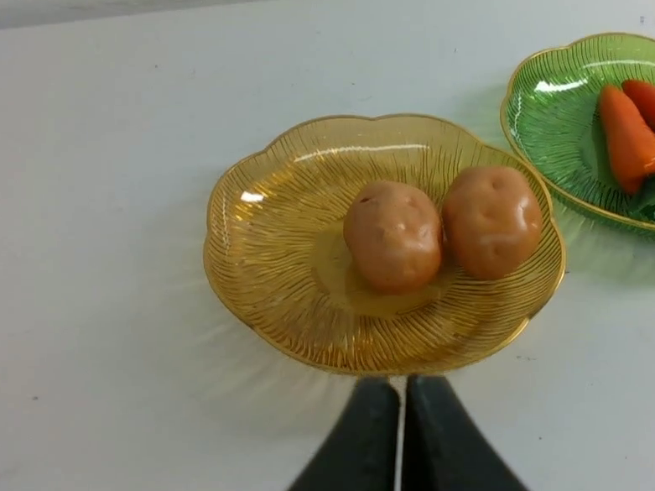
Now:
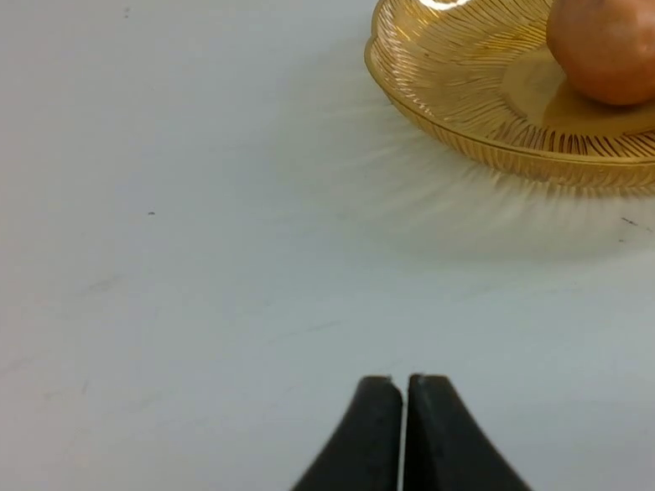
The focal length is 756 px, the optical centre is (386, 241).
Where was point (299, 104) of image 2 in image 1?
[147, 276]
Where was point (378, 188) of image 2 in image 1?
[218, 368]
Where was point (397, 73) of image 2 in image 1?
[225, 265]
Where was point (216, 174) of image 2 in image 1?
[83, 358]
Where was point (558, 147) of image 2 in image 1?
[350, 330]
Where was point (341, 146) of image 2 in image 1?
[186, 324]
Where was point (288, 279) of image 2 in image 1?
[154, 465]
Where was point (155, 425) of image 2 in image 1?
out of view
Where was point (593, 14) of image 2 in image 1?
[371, 241]
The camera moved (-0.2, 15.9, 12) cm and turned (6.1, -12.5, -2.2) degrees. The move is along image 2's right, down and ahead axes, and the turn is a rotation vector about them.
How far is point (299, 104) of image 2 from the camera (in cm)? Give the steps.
In image 1: (147, 276)
Lens distortion: small
Without the rotation = (147, 276) rotated by (-6.1, 12.5, 2.2) degrees = (315, 349)
Disparity in y = 349 - 104 = 245 px
Pixels from centre = 349 - 241 = 108 px
Depth = (focal length * move down - pixels from centre * move ahead) / disparity = (756 * 15.9 - 108 * 12) / 245 = (12020.4 - 1296) / 245 = 10724.4 / 245 = 43.8 cm
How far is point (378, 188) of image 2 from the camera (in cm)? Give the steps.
In image 1: (218, 368)
Lens distortion: small
Without the rotation = (218, 368) rotated by (-6.1, 12.5, 2.2) degrees = (378, 445)
Disparity in y = 445 - 188 = 257 px
Pixels from centre = 445 - 241 = 204 px
Depth = (focal length * move down - pixels from centre * move ahead) / disparity = (756 * 15.9 - 204 * 12) / 257 = (12020.4 - 2448) / 257 = 9572.4 / 257 = 37.2 cm
